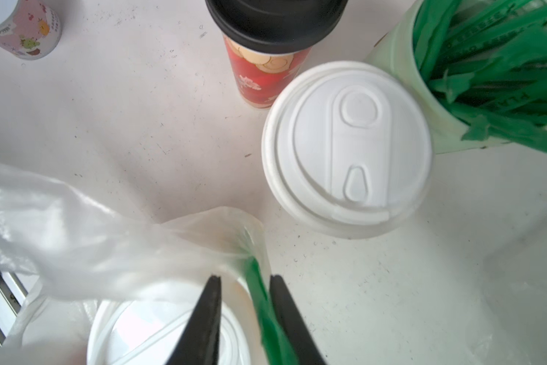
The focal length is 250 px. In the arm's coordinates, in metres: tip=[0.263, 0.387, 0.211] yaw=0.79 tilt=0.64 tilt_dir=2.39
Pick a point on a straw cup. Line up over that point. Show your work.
Straw cup: at (402, 54)
Going straight down, the gripper lands at: (249, 225)
Offset right in the image ≈ 0.100 m
Offset up in the image ≈ 0.116 m
Image right, in the arm's axes = (cos(yaw), sin(yaw)) = (cos(0.79), sin(0.79)) = (0.704, 0.710)
Image up, in the arm's axes = (-sin(yaw), cos(yaw)) = (-0.710, 0.704)
Move = offset right · image right + offset up · image up = 0.100 · (0.704, 0.710) + 0.116 · (-0.710, 0.704) = (-0.012, 0.153) m
Goal = tip + move = (0.263, 0.387) + (-0.012, 0.153) = (0.251, 0.540) m
Length of the move = √((-0.012)² + 0.153²) = 0.153 m
Lined up before the move (within 0.02 m)? 0.153 ≥ 0.02, so no
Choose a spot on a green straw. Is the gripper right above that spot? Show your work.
Green straw: at (263, 307)
Going straight down, the gripper lands at: (249, 225)
Offset right in the image ≈ 0.006 m
Offset up in the image ≈ -0.004 m
Image right, in the arm's axes = (cos(yaw), sin(yaw)) = (cos(0.79), sin(0.79)) = (0.704, 0.710)
Image up, in the arm's axes = (-sin(yaw), cos(yaw)) = (-0.710, 0.704)
Move = offset right · image right + offset up · image up = 0.006 · (0.704, 0.710) + (-0.004) · (-0.710, 0.704) = (0.007, 0.001) m
Goal = tip + move = (0.263, 0.387) + (0.007, 0.001) = (0.270, 0.388) m
Length of the move = √(0.007² + 0.001²) = 0.007 m
Lined up (within 0.02 m)? 0.007 < 0.02, so yes
